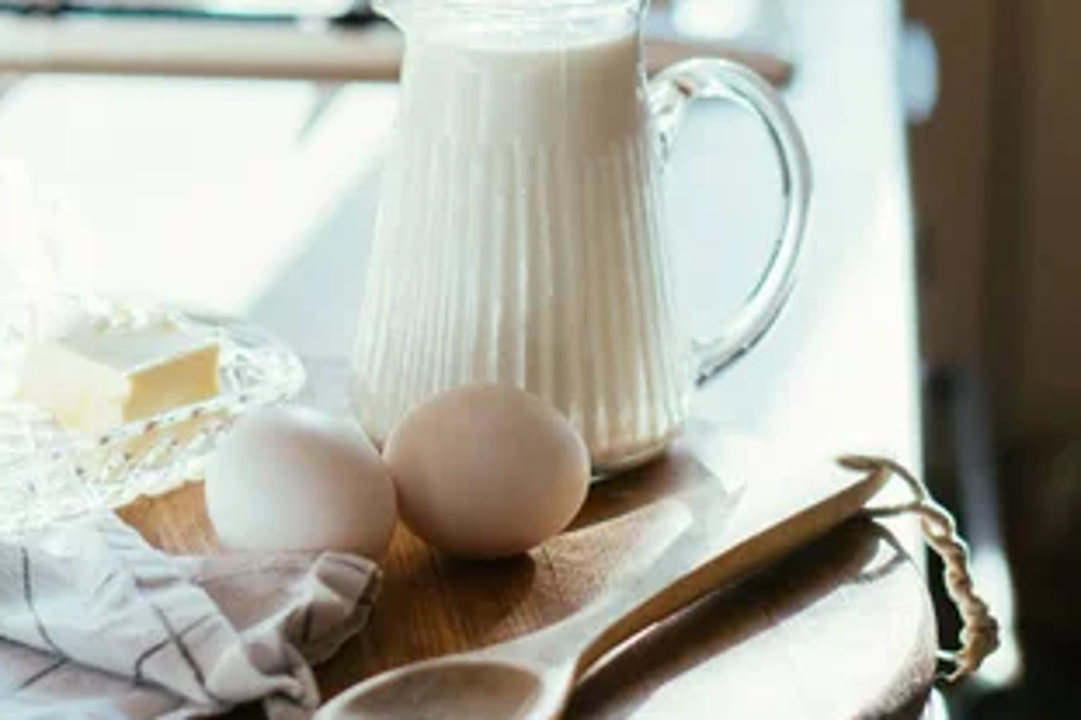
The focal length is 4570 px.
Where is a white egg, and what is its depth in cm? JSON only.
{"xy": [488, 471], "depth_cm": 128.7}
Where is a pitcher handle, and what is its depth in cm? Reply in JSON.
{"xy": [790, 175], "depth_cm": 141.5}
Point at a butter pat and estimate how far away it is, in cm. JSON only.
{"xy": [116, 370], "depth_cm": 135.3}
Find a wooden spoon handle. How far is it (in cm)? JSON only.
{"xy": [700, 561], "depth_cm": 128.3}
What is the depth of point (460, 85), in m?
1.347
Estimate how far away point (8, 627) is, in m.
1.252
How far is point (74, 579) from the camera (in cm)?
126.4
